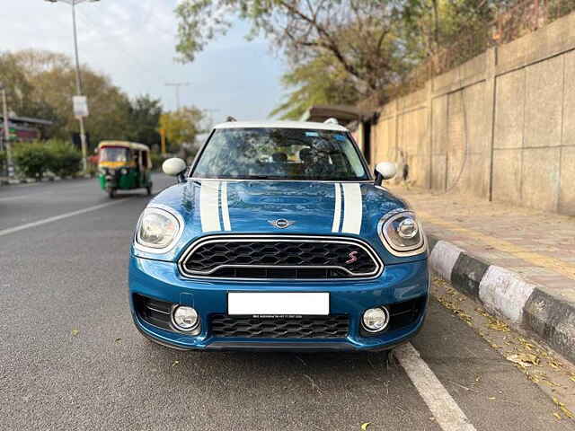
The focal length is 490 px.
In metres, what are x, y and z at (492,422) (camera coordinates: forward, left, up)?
(2.27, -0.94, -0.95)

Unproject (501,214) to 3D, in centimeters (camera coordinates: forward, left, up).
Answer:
(773, -335, 2)

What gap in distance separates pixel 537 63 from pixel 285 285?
704cm

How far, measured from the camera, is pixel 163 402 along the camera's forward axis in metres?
2.42

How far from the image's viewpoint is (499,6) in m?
10.5

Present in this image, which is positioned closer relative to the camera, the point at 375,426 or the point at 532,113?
the point at 375,426

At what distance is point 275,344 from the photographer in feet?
8.05

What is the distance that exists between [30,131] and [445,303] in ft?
176

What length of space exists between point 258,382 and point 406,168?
1322 cm

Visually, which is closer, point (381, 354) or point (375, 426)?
point (375, 426)

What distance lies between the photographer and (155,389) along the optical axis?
2566 millimetres

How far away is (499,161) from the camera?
8.88 metres

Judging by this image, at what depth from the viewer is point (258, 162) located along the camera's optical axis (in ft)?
12.8

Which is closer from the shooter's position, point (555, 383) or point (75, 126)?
point (555, 383)

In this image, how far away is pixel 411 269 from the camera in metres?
2.64

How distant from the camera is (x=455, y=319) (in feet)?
12.3

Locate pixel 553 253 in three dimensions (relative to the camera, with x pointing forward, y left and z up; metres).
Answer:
(4.87, -2.62, -0.38)

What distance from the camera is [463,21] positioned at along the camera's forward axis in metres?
14.7

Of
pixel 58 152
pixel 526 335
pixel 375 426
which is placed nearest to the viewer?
pixel 375 426

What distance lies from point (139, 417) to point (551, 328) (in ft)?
8.39

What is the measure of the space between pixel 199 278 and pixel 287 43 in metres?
17.8

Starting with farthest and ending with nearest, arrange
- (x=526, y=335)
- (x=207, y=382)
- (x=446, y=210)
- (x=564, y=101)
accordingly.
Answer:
(x=446, y=210)
(x=564, y=101)
(x=526, y=335)
(x=207, y=382)

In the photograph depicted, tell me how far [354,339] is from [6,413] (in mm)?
1687
